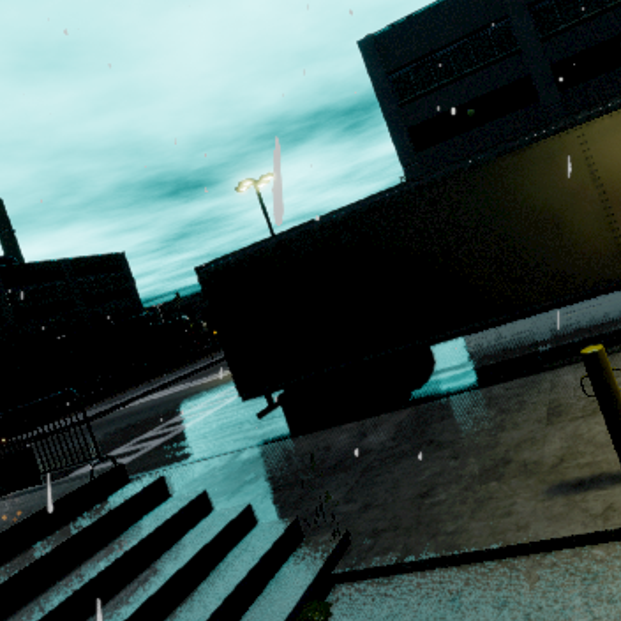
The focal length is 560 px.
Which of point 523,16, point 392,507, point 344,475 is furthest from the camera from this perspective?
point 523,16

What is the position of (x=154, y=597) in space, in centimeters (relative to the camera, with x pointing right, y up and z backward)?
(-122, -231, -508)

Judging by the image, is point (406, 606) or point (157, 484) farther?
point (157, 484)

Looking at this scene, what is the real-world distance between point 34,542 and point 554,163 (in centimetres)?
823

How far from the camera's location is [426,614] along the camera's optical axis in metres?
4.47

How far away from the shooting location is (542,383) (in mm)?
8460

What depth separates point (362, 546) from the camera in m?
5.77

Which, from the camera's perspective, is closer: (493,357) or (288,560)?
(288,560)

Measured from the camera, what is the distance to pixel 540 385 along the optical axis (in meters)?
8.41

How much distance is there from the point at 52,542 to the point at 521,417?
5475mm

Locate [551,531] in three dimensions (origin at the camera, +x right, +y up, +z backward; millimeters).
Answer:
(2000, -1795, -4600)

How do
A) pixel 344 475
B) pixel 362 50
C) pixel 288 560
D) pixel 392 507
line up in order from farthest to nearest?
pixel 362 50, pixel 344 475, pixel 392 507, pixel 288 560

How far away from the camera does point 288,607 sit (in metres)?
4.95

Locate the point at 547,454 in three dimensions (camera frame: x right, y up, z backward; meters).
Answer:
(2.61, -1.54, -6.02)

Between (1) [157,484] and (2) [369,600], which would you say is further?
(1) [157,484]

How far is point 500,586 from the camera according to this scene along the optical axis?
4.39 meters

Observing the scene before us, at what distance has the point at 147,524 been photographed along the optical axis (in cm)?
615

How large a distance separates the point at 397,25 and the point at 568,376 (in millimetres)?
26721

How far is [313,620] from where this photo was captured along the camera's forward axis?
4.73m

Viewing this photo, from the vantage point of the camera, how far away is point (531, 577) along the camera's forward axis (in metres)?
4.33

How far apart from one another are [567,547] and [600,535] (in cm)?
29

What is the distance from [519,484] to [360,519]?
178cm

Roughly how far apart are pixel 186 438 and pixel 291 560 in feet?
41.0
